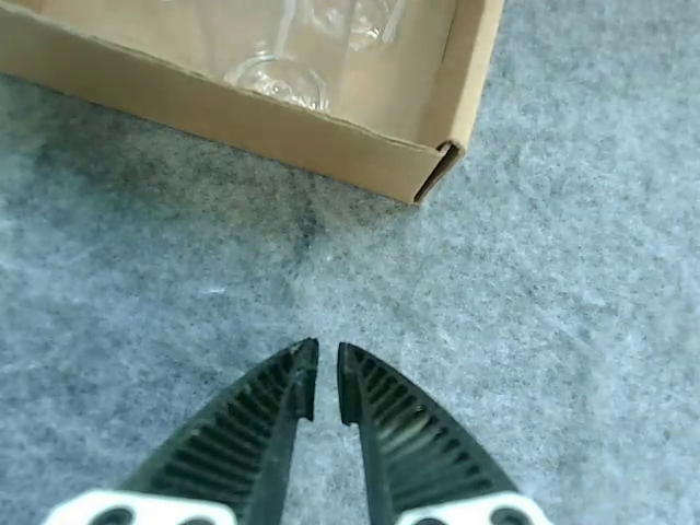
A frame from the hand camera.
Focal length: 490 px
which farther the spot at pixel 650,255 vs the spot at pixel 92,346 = the spot at pixel 650,255
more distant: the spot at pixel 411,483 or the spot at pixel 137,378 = the spot at pixel 137,378
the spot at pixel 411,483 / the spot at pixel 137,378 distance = 9.1 cm
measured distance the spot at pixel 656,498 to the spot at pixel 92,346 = 17.6 cm
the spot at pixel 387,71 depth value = 18.1 cm
